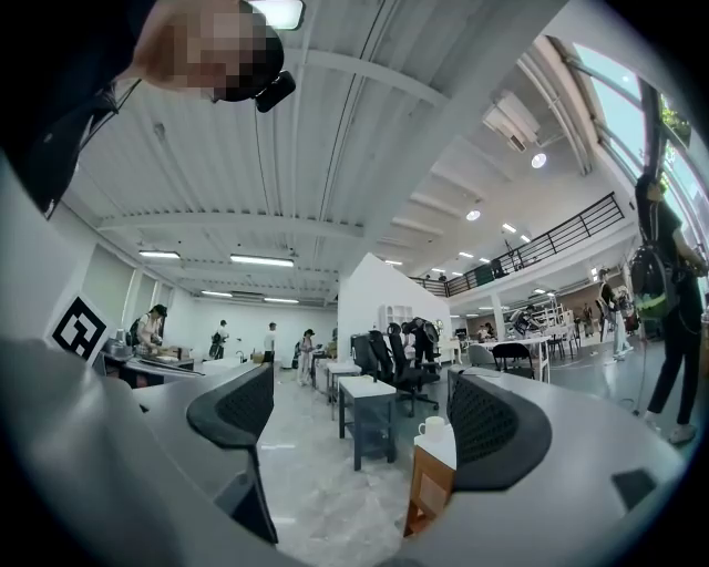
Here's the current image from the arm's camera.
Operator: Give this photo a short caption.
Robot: Wide-angle view of people in a bright workspace
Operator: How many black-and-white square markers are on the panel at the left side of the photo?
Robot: There is one black-and-white square marker.
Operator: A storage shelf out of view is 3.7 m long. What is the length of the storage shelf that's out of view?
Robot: 3.7 m
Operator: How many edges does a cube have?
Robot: 12 edges
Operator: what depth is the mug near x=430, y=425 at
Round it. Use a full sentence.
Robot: The camera's distance to the mug near x=430, y=425 comes out to 0.6 meters.
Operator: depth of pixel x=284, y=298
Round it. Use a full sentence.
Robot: From the viewpoint of this photo, pixel x=284, y=298 is 5.4 meters away.
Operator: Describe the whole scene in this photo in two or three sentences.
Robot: A fisheye view shows a large, bright indoor workspace with a white ceiling, long strip lights and a railed balcony on the right. Several people are standing or working around tables and chairs, some of them wearing backpacks. Dark gripper parts show in the foreground, and a person with a blurred face leans in at the top left.
